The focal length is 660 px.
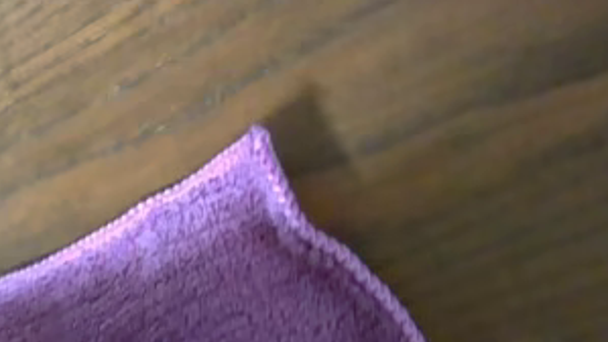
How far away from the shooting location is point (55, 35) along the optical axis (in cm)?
19.4

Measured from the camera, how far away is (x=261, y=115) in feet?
0.547

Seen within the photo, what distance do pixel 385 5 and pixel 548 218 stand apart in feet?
0.193

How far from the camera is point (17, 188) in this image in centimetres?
19.0

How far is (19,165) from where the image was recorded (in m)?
0.191

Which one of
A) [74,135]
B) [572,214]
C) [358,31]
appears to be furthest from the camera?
[74,135]

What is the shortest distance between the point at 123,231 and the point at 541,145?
0.099 m

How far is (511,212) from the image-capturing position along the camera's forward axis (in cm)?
14.5

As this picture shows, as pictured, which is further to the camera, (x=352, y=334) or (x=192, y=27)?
(x=192, y=27)

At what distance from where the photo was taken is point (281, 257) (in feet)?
0.491

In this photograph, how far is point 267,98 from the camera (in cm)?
16.7

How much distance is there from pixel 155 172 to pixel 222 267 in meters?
0.037

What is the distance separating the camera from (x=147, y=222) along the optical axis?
0.543ft

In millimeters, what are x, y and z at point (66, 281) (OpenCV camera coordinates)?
(-65, 30, 171)

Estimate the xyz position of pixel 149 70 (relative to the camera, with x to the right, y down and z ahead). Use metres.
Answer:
(-0.043, -0.028, 0.180)

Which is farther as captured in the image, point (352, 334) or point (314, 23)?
point (314, 23)

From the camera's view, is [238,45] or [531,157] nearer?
[531,157]

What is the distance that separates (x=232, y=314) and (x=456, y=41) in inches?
3.03

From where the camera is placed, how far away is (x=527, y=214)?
0.144 metres

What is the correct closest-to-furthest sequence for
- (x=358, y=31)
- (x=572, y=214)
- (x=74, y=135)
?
(x=572, y=214)
(x=358, y=31)
(x=74, y=135)

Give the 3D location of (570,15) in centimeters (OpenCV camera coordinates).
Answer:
(5.1, -3.0, 14.8)

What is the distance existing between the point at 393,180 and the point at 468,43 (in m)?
0.032

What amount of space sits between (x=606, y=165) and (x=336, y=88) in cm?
5.7
